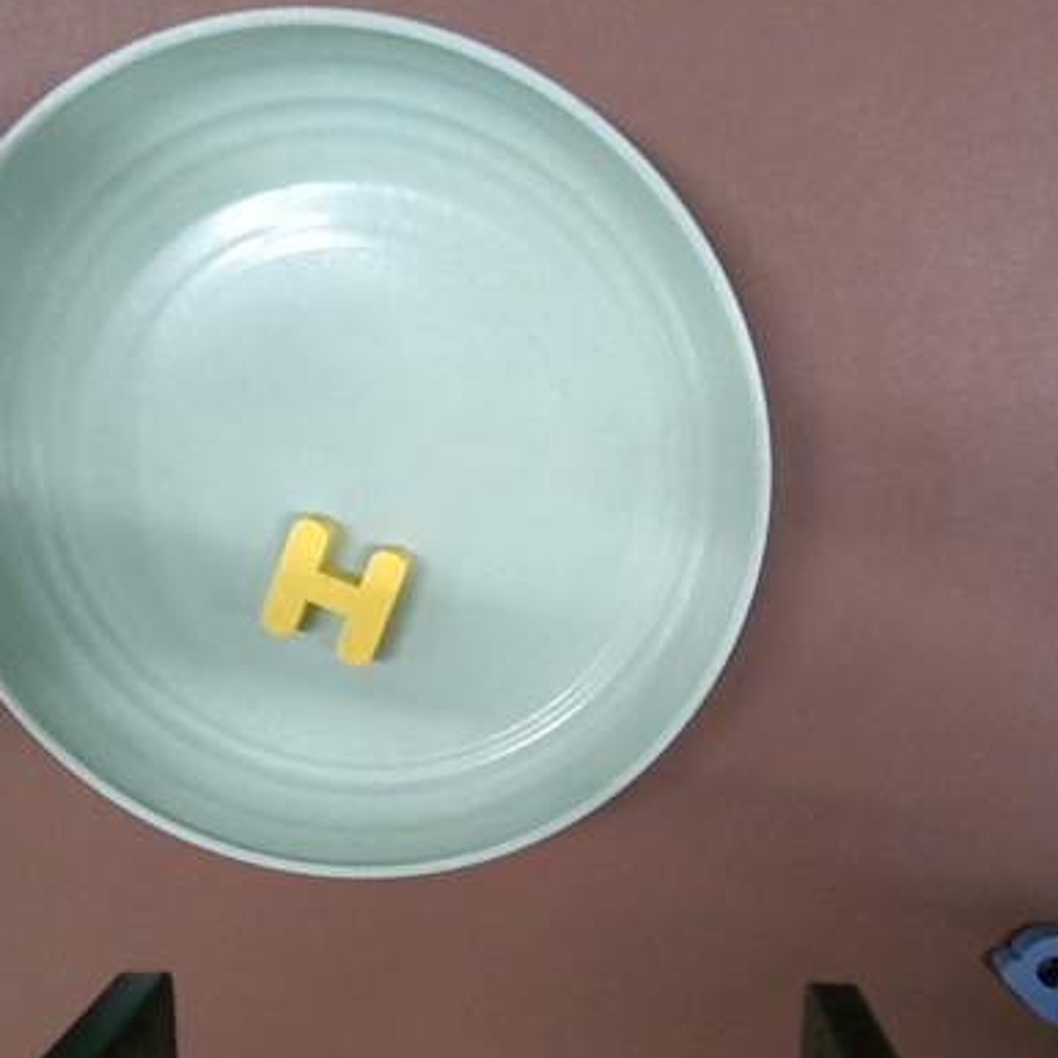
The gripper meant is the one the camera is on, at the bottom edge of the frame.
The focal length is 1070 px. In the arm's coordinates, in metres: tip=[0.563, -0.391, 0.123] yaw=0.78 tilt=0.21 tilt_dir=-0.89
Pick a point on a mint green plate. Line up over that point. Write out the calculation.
Mint green plate: pixel (303, 262)
Where the gripper would land: (526, 736)
Offset right in the picture ≈ -0.049 m
Offset up in the picture ≈ 0.119 m
Picture right, in the arm's axes = (cos(yaw), sin(yaw)) = (cos(0.78), sin(0.78)) = (0.711, 0.703)
Picture up, in the arm's axes = (-sin(yaw), cos(yaw)) = (-0.703, 0.711)
Move = offset right × picture right + offset up × picture up = -0.049 × (0.711, 0.703) + 0.119 × (-0.703, 0.711) = (-0.118, 0.050) m
New position = tip + move = (0.563, -0.391) + (-0.118, 0.050) = (0.445, -0.341) m
Length of the move = √((-0.118)² + 0.050²) = 0.128 m
Lined up already (within 0.02 m)? 0.128 ≥ 0.02, so no
